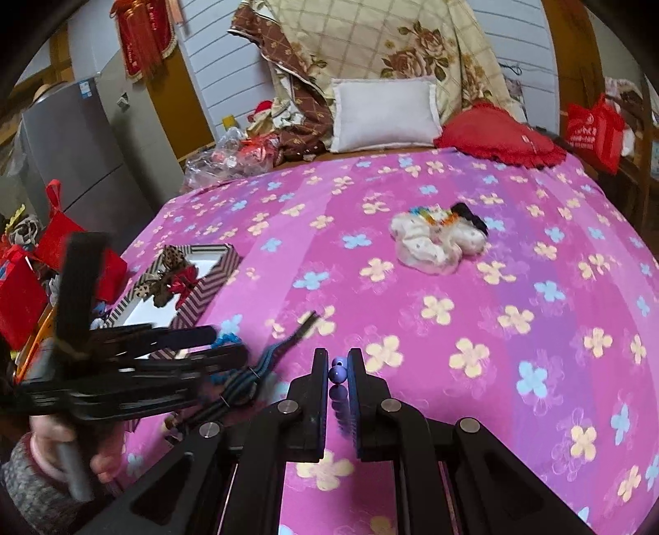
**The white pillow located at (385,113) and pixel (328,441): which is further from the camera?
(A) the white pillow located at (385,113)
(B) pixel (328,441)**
A

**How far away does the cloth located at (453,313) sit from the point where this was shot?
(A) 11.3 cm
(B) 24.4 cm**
B

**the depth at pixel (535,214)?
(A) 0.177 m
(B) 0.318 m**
B

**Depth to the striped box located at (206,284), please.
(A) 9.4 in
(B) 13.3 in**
B

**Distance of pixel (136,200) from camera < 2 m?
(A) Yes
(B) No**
A

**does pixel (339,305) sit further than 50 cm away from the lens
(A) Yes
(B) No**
B

